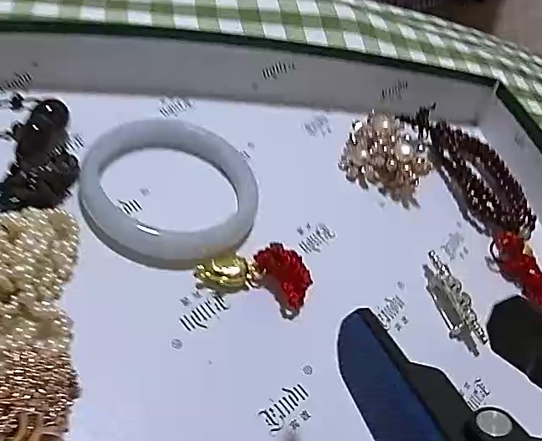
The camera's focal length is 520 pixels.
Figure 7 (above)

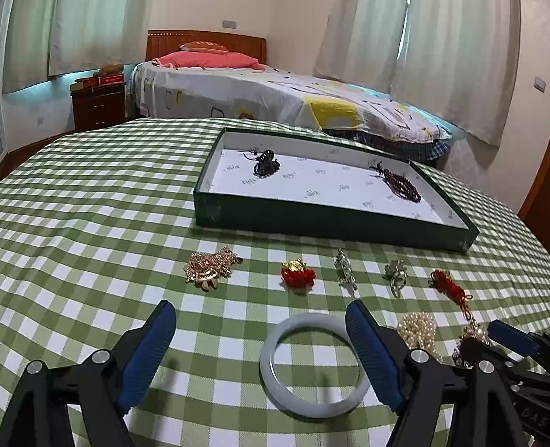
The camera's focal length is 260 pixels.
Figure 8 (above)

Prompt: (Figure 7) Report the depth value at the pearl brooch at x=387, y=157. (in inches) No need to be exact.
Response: 9

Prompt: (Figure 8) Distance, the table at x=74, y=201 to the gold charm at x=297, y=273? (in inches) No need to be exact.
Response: 10

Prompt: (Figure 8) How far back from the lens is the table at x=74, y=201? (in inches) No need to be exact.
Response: 9

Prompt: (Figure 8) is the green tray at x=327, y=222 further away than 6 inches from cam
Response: yes

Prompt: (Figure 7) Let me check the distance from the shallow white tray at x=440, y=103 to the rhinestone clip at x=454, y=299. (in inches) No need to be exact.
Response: 5

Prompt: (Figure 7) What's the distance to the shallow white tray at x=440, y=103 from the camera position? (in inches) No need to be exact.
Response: 12

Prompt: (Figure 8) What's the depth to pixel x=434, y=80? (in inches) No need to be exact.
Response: 51

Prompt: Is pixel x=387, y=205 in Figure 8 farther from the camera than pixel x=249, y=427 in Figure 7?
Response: yes

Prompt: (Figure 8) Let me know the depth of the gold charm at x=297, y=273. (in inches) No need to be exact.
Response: 7

